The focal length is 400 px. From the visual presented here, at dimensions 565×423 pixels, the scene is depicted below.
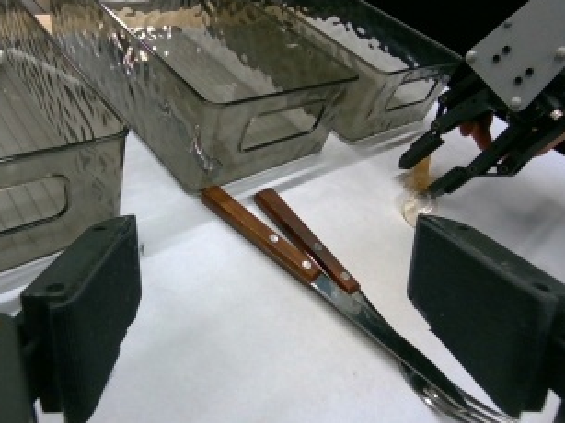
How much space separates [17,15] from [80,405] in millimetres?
303

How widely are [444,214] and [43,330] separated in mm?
354

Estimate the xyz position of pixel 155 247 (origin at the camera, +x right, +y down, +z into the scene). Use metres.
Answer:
(-0.079, 0.022, 0.242)

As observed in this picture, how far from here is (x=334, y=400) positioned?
0.696ft

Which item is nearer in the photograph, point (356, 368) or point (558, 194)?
point (356, 368)

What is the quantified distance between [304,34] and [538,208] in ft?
0.957

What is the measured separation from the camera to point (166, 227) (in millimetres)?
256

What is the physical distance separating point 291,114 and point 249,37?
0.139m

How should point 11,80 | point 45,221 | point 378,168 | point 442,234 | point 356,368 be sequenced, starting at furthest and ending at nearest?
point 378,168 → point 11,80 → point 356,368 → point 45,221 → point 442,234

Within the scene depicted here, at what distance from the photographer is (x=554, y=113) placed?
0.302 metres

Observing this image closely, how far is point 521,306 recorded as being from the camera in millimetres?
73

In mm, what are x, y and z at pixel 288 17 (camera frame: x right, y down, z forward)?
(5, -193, 398)

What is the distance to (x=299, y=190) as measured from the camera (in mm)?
325

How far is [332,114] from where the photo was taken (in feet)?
1.107

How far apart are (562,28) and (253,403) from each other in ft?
0.946

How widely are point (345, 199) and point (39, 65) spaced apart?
250 mm

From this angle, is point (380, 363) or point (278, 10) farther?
point (278, 10)

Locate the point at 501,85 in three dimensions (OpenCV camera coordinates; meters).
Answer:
(0.154, -0.089, 0.296)

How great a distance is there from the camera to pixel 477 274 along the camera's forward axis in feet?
0.269

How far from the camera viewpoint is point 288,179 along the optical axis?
1.086 ft

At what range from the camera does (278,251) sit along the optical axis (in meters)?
0.258

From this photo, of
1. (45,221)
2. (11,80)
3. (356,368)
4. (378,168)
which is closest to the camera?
(45,221)

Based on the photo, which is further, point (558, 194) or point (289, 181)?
point (558, 194)
